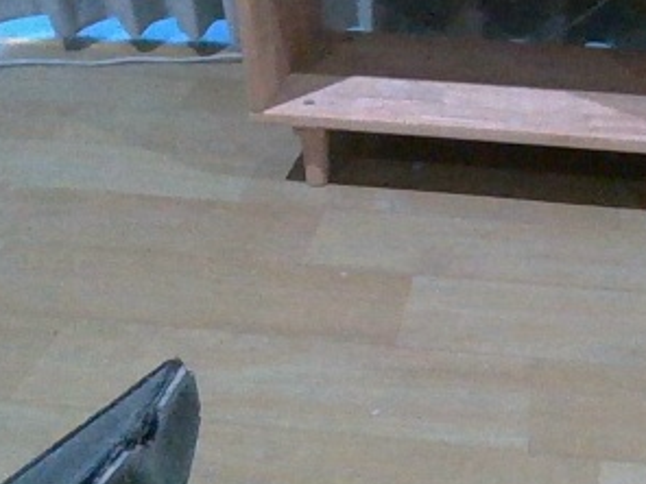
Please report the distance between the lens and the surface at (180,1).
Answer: 1529 mm
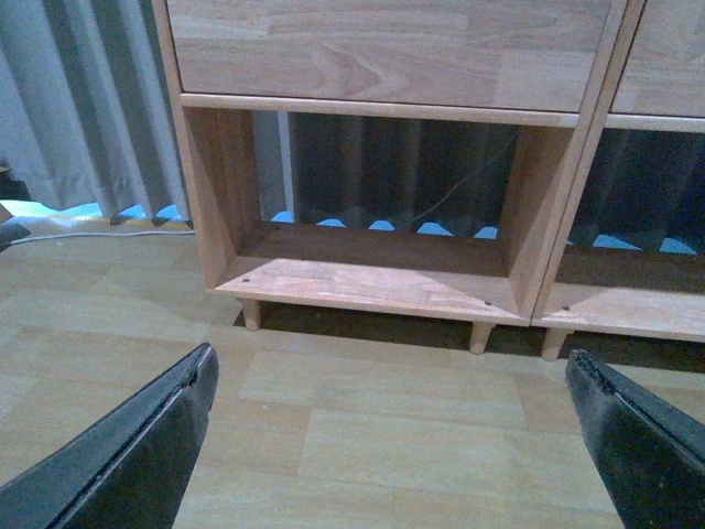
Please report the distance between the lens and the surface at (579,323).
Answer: 764 mm
